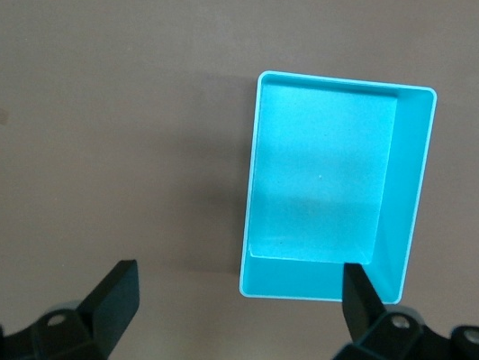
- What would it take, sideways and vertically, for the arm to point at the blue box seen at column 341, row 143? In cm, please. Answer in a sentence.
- Lining the jaws up with the blue box requires a translation of 13.7 cm right and 1.4 cm up.
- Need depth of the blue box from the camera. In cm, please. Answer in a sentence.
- Along the camera's viewing axis, the blue box is 57.1 cm out.
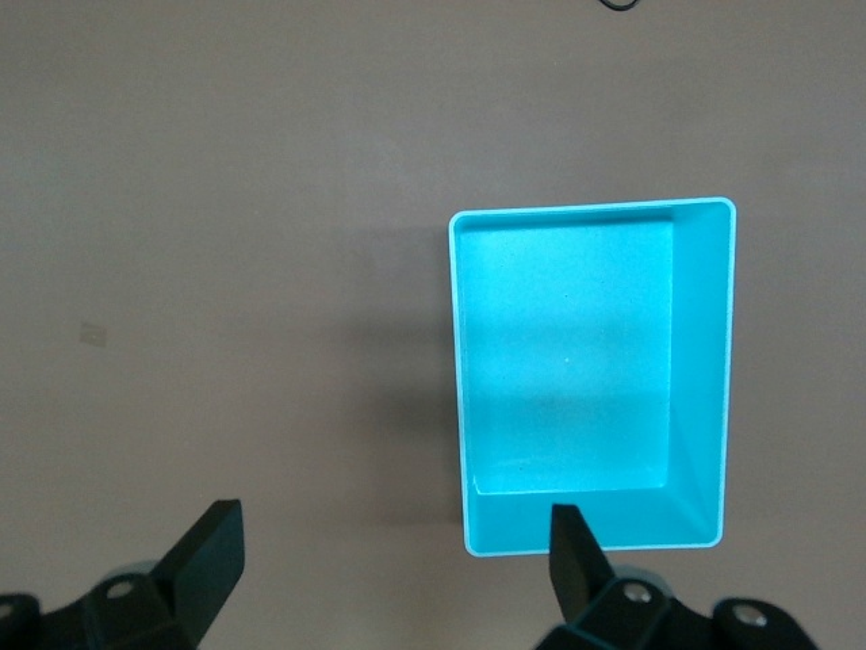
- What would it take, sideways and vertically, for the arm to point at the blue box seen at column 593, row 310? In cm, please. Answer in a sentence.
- Lining the jaws up with the blue box requires a translation of 18.0 cm right and 3.2 cm up.
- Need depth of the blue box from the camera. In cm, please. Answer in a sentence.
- Along the camera's viewing axis, the blue box is 55.1 cm out.
